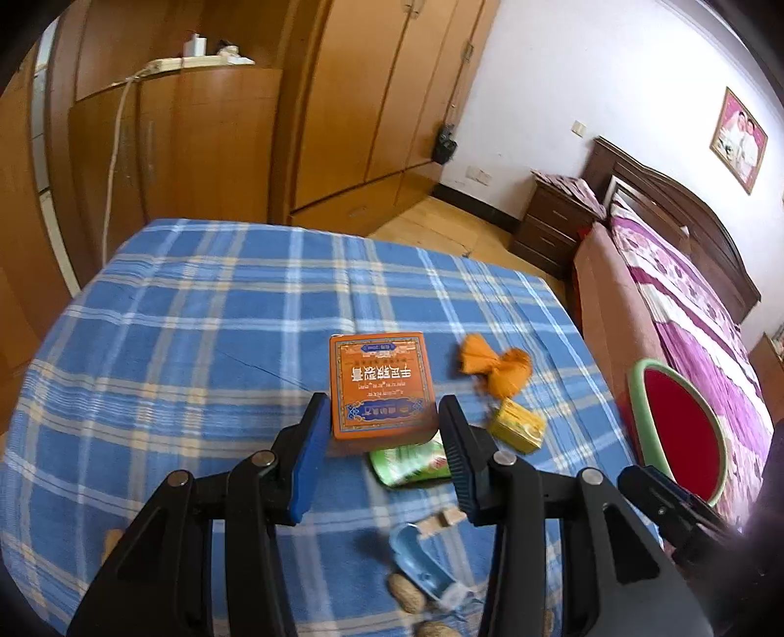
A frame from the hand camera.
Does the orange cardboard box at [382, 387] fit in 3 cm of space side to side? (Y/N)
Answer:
N
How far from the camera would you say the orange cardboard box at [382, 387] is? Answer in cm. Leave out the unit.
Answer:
12.4
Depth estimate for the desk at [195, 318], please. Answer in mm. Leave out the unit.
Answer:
211
